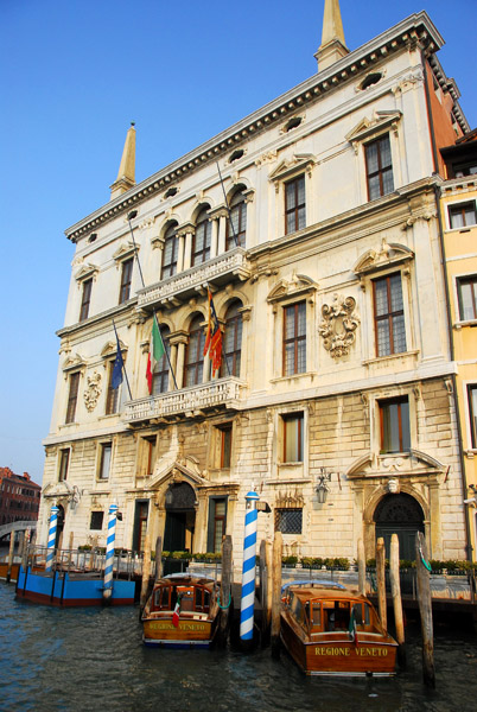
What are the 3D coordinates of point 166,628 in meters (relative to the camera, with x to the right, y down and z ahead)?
(-1.71, 6.50, 14.36)

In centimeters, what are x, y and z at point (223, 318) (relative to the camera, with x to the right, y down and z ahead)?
(-65, -163, 2623)

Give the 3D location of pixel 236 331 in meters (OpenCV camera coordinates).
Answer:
(-0.08, -1.04, 25.73)

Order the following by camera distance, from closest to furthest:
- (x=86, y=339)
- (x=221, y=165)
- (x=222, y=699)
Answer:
(x=222, y=699) → (x=221, y=165) → (x=86, y=339)

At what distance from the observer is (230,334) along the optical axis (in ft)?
85.3

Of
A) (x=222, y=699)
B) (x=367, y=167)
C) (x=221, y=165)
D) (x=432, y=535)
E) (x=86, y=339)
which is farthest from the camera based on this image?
(x=86, y=339)

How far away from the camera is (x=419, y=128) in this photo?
21031 millimetres

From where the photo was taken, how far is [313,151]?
24.9 m

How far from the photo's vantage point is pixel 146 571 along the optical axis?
60.1 feet

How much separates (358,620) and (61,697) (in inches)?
237

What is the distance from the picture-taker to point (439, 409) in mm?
17844

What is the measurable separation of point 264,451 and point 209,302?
21.7 feet

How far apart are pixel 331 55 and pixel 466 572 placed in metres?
22.5

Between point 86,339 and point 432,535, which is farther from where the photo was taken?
point 86,339

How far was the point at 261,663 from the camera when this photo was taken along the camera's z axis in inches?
519

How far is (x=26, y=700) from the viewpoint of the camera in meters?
10.7

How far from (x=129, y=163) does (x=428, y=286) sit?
88.3 feet

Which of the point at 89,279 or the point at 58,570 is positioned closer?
the point at 58,570

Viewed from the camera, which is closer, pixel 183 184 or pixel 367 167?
pixel 367 167

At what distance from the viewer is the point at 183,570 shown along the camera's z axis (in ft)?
72.0

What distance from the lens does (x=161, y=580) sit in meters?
15.9

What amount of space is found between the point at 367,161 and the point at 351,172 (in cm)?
69

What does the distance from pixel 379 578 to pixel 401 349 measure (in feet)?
26.9
